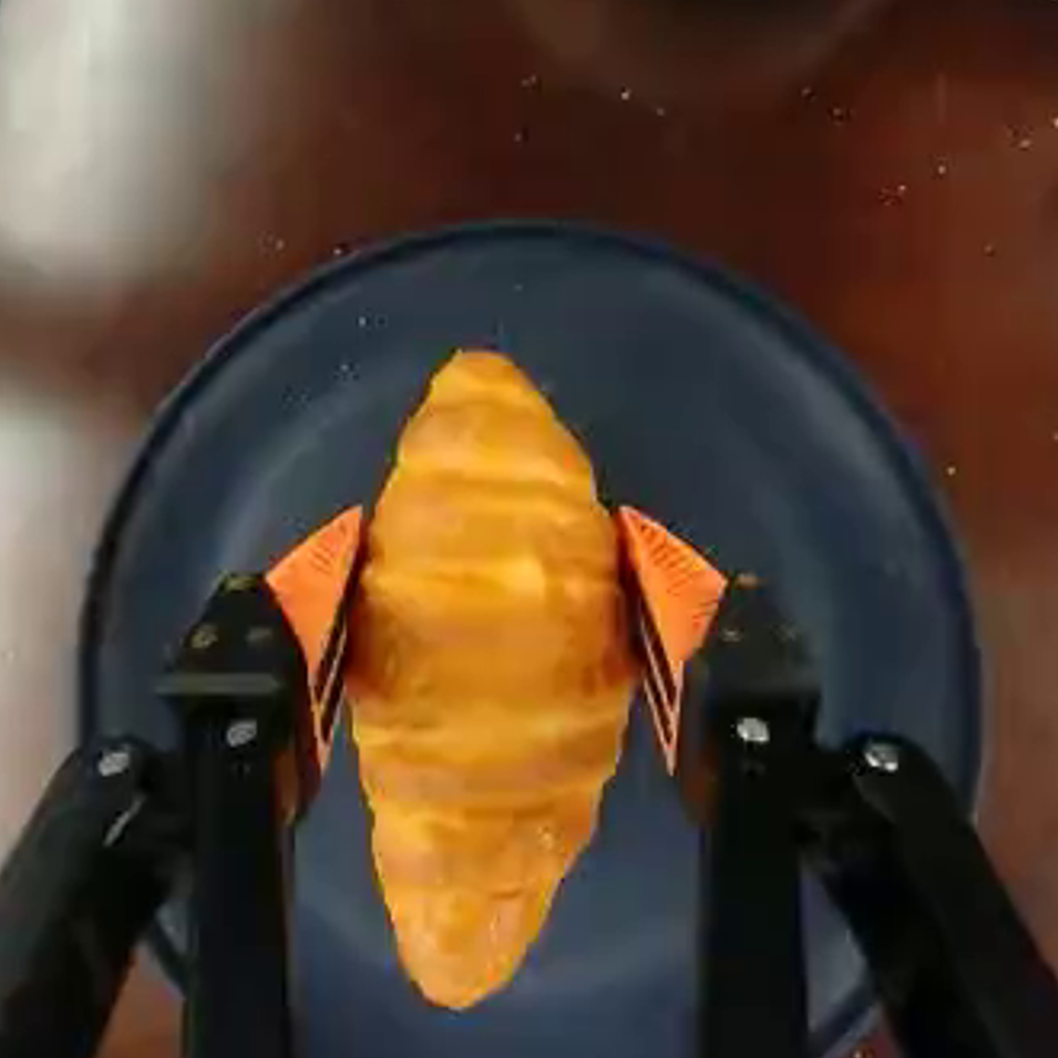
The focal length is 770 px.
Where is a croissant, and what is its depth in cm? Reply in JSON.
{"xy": [482, 729], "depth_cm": 15.8}
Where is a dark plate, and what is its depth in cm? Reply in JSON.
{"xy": [722, 370], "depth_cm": 23.4}
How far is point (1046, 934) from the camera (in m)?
0.201
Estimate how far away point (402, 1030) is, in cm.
20.7
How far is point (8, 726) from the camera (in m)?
0.246
